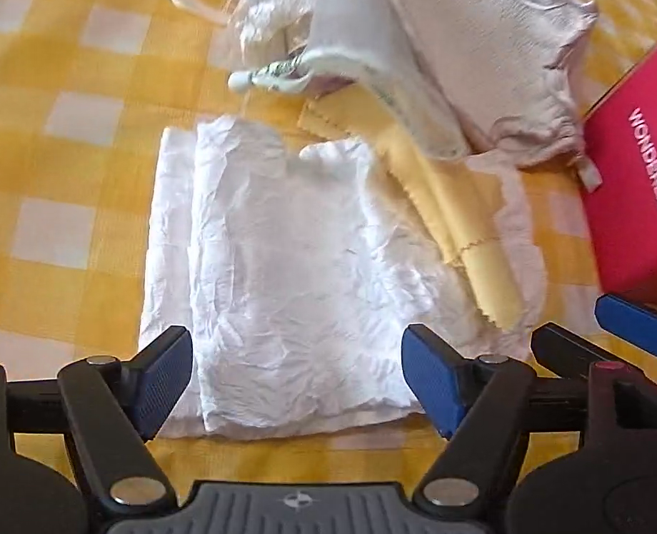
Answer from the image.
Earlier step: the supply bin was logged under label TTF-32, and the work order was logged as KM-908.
Is the separation between the spot at (445,63) and the camera under 420 millimeters? Write 1 for yes and 0 for no.
1

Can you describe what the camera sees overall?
A yellow and white checked tablecloth holds a crinkled, folded white sheet, with a yellow strip with zigzag edges and some pale fabric and clear plastic behind it. Part of a red box with white lettering shows at the right edge. Black gripper parts with blue pads line the bottom of the view.

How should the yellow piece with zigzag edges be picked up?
Pinch it gently near its middle and lift slowly so the material lying around it isn't dragged along.

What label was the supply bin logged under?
TTF-32

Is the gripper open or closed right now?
It is open.

Estimate the camera's range to the spot at (411,36). Roughly is fine. Answer in a sentence.
The range from the camera to the spot at (411,36) is 221 millimeters.

Where along the depth axis is the crumpled white cloth at (288,262), counting from the camera? Roughly is fine. Answer in a sentence.
From the viewpoint of this photo, the crumpled white cloth at (288,262) is 187 millimeters away.

